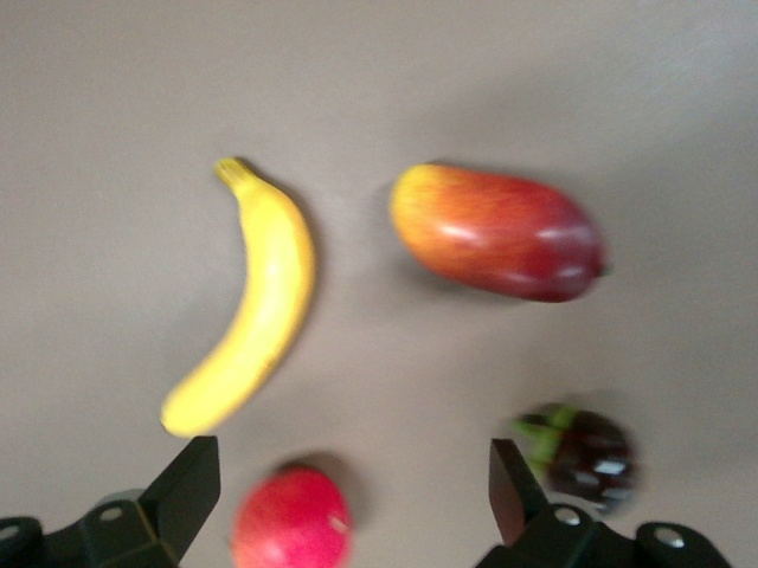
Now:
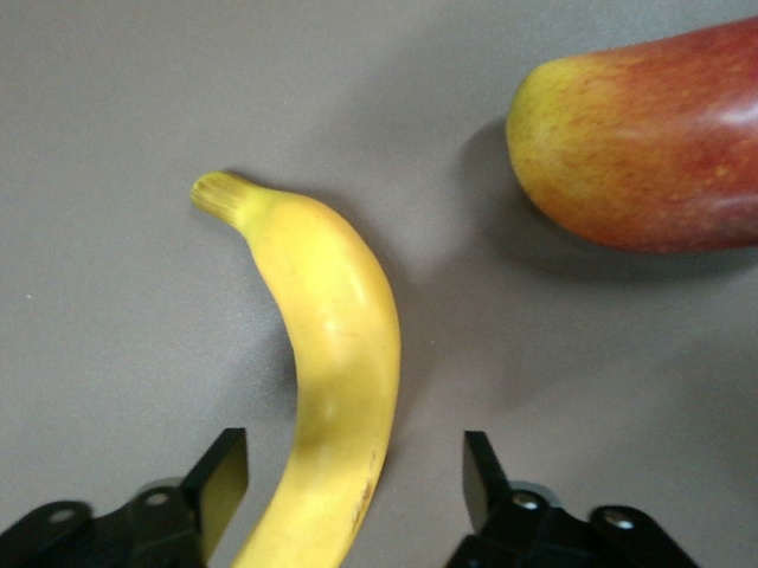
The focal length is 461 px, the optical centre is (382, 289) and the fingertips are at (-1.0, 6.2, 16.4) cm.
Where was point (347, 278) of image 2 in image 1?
[288, 246]
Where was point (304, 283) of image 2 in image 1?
[264, 242]
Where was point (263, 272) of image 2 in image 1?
[243, 228]
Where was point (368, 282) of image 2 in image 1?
[300, 251]
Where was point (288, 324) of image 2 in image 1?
[249, 261]
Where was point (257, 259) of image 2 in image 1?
[242, 220]
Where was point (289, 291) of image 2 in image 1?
[254, 243]
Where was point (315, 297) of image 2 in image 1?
[268, 251]
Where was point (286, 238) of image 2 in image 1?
[261, 214]
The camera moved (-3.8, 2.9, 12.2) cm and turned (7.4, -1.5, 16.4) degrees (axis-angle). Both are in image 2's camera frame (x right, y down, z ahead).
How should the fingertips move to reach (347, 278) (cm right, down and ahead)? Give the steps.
Same point in image 1: (288, 246)
Lens distortion: small
Without the rotation = (288, 246) rotated by (-7.4, 1.5, -16.4) degrees = (301, 331)
Disparity in y = 331 - 278 = 53 px
Pixels from centre = 331 - 289 = 42 px
Depth = (focal length × move down - pixels from centre × move ahead) / disparity = (461 × 2.9 - 42 × 12.2) / 53 = (1336.9 - 512.4) / 53 = 824.5 / 53 = 15.6 cm
Right of the camera = (x - centre x) × depth / focal length = (347 - 382) × 15.6 / 461 = -1.2 cm
Down from the camera = (y - centre y) × depth / focal length = (278 - 289) × 15.6 / 461 = -0.4 cm
From the fingertips = (right, down, depth) - fingertips = (-1.2, -0.4, 15.6) - (-1.0, 6.2, 16.4) = (-0.2, -6.6, -0.8) cm
Between the fingers? no
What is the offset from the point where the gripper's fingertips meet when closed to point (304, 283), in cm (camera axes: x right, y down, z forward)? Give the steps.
Same point in image 1: (264, 242)
Lens distortion: small
Without the rotation = (264, 242) rotated by (-7.4, 1.5, -16.4) degrees = (277, 334)
Disparity in y = 334 - 283 = 51 px
Pixels from centre = 334 - 289 = 45 px
Depth = (focal length × move down - pixels from centre × move ahead) / disparity = (461 × 2.9 - 45 × 12.2) / 51 = (1336.9 - 549) / 51 = 787.9 / 51 = 15.4 cm
Right of the camera = (x - centre x) × depth / focal length = (304 - 382) × 15.4 / 461 = -2.6 cm
Down from the camera = (y - centre y) × depth / focal length = (283 - 289) × 15.4 / 461 = -0.2 cm
From the fingertips = (right, down, depth) - fingertips = (-2.6, -0.2, 15.4) - (-1.0, 6.2, 16.4) = (-1.6, -6.4, -1.0) cm
Between the fingers? no
